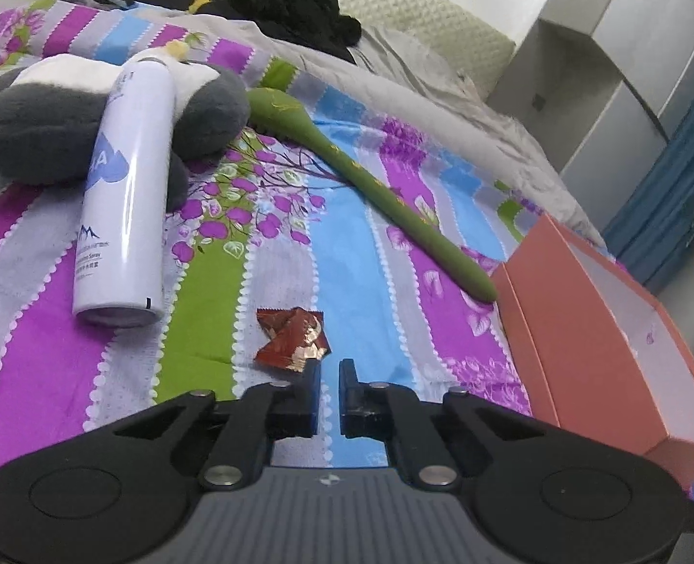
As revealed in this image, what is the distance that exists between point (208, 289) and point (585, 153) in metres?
2.112

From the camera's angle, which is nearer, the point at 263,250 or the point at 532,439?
the point at 532,439

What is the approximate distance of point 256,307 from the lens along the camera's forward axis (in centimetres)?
25.7

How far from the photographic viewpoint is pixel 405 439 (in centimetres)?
7.5

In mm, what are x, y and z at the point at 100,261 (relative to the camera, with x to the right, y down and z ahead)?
(-135, -11, 166)

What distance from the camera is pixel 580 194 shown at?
1.829 m

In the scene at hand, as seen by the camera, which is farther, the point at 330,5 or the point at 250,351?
the point at 330,5

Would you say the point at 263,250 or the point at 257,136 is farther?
the point at 257,136

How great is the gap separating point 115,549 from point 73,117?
283 millimetres

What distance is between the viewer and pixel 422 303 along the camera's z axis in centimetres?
35.3

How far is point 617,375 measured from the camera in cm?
21.7

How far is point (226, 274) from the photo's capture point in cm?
27.0

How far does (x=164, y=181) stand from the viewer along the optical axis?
0.715 feet

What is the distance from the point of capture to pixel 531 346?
1.082ft

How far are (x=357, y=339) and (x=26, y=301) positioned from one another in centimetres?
23.9

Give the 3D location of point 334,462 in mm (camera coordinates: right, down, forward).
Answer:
(-7, 106, 196)

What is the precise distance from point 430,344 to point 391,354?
2.19 inches
